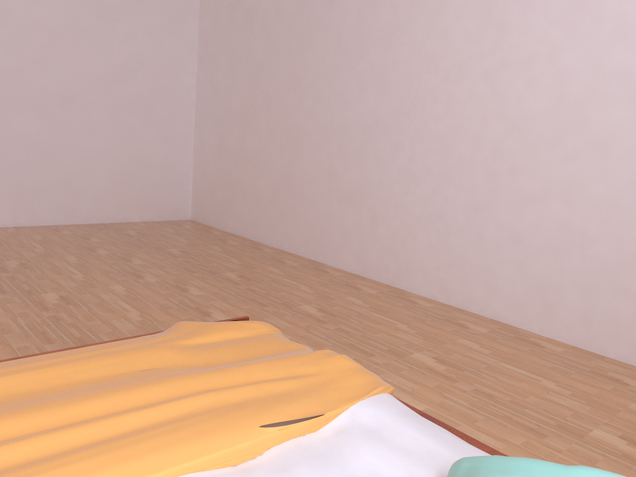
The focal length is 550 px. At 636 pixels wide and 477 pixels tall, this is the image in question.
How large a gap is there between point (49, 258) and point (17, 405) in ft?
9.35

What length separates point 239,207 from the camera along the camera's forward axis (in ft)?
16.7

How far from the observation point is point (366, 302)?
3.33 meters

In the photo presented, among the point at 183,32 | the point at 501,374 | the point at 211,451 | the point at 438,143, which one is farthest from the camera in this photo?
the point at 183,32

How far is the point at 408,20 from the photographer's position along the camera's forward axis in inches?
139

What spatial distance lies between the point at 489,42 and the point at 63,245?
10.8 ft

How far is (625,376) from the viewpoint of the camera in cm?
250

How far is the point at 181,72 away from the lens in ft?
17.8

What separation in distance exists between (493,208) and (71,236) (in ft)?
10.8

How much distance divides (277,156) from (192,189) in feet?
4.85

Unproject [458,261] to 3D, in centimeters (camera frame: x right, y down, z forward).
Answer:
(85, 14, 336)

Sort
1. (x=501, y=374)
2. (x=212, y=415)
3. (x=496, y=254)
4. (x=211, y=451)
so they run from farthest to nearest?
(x=496, y=254) → (x=501, y=374) → (x=212, y=415) → (x=211, y=451)

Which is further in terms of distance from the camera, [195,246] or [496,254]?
[195,246]

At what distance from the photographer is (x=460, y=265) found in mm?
3345

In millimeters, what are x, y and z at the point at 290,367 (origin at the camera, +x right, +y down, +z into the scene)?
(-73, 344, 1463)

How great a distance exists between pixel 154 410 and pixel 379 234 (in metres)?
2.78

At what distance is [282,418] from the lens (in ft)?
3.97

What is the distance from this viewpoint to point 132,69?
5113mm

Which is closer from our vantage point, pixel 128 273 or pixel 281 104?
pixel 128 273

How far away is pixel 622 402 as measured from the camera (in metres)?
2.22

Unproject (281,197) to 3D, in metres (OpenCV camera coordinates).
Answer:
(-0.31, -0.35, 4.63)

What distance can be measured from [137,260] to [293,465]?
307 cm

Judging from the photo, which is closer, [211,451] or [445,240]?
[211,451]
